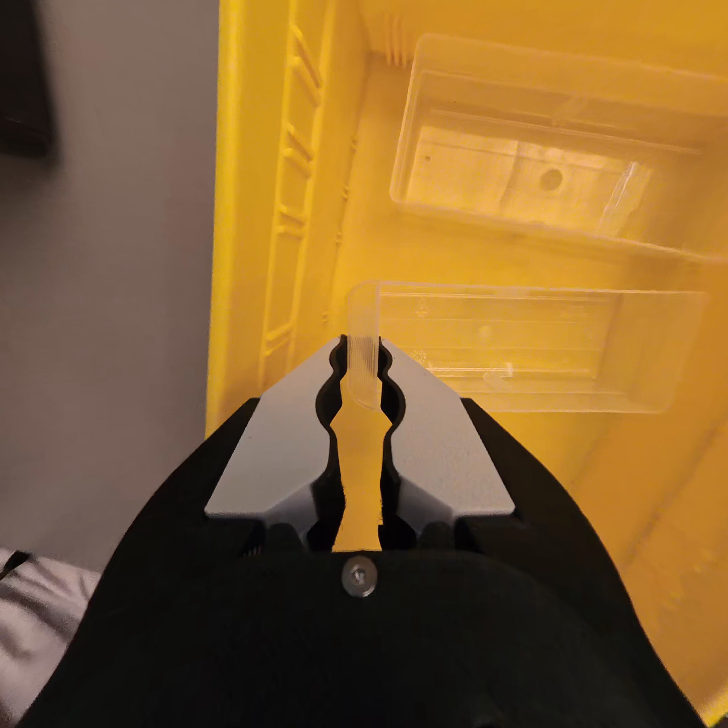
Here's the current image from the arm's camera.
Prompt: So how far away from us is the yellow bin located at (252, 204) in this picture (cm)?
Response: 9.2

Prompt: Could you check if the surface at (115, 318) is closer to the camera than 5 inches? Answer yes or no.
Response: no

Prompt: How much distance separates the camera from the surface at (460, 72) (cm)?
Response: 14.2

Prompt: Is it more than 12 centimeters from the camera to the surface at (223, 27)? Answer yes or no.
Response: no

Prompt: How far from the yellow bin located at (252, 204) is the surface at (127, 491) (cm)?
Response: 29.2

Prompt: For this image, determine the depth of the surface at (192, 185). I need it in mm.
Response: 180

